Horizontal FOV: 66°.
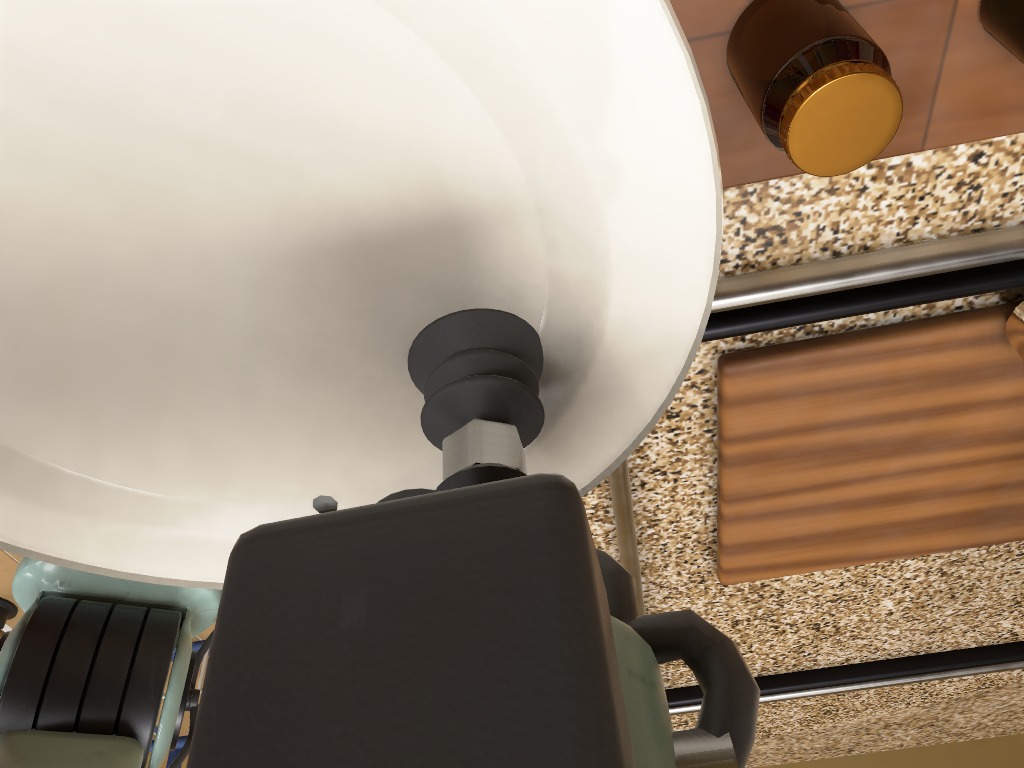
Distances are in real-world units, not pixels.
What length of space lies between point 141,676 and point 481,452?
1.672ft

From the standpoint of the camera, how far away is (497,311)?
127 millimetres

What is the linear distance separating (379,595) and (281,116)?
0.223ft

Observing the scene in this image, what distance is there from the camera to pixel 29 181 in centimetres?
10.7

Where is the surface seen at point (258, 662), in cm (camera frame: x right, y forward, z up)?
(-1.9, 6.0, -2.1)

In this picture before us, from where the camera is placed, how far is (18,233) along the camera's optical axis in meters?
0.11

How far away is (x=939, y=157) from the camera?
0.54 m

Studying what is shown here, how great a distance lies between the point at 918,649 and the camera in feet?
3.75

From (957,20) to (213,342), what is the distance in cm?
50.5

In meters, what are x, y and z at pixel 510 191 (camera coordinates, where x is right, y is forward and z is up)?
(0.000, 0.111, 0.027)

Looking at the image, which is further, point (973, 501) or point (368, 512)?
point (973, 501)

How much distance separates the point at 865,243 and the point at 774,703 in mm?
925

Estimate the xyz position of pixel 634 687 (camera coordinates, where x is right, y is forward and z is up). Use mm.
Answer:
(13, 83, -32)

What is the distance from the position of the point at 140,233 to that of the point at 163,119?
0.77 inches

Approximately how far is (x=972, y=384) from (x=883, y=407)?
0.07 metres

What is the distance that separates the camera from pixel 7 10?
9.1 centimetres

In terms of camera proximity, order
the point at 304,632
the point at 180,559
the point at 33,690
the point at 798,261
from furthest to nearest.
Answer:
the point at 798,261, the point at 33,690, the point at 180,559, the point at 304,632

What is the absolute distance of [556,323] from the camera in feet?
0.42

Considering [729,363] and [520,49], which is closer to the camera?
[520,49]

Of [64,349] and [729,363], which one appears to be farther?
[729,363]

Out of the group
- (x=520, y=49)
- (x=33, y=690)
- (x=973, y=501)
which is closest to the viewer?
(x=520, y=49)

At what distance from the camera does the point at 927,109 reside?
0.51 meters

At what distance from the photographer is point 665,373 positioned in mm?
133
